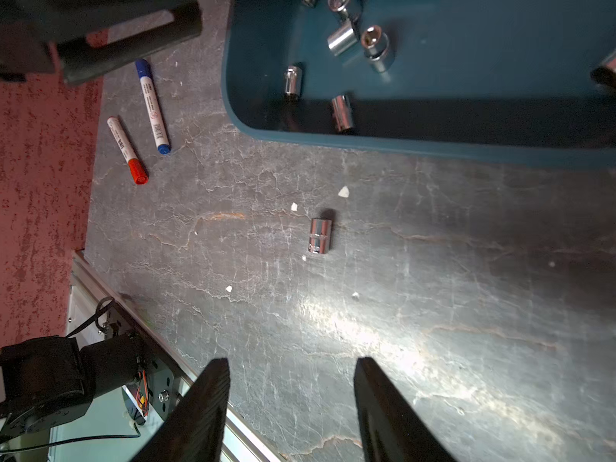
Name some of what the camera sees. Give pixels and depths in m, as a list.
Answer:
- counter (442, 319): 0.178 m
- socket (319, 235): 0.204 m

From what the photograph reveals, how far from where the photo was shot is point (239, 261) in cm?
26.9

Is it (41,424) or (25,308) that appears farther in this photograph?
(25,308)

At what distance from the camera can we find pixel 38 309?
0.495 meters

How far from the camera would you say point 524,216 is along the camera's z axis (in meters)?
0.157

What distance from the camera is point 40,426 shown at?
0.773 ft

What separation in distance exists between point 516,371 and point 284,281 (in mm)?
165

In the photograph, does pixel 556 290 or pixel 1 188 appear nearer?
pixel 556 290

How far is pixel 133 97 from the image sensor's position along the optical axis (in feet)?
1.254

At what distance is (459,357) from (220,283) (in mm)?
224

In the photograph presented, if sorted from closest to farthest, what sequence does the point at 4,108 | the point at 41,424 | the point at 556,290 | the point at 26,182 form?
the point at 556,290
the point at 41,424
the point at 4,108
the point at 26,182

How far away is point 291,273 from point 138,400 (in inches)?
12.57

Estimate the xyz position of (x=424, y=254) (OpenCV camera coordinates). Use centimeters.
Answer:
(7.7, 1.5, 18.3)

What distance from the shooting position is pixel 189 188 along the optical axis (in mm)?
311

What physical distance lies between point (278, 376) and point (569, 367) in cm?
20.0

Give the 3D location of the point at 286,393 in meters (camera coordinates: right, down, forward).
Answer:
(-0.021, 0.139, 0.241)

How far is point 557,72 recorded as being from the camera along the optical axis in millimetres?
147

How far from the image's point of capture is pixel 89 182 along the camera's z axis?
1.680 ft
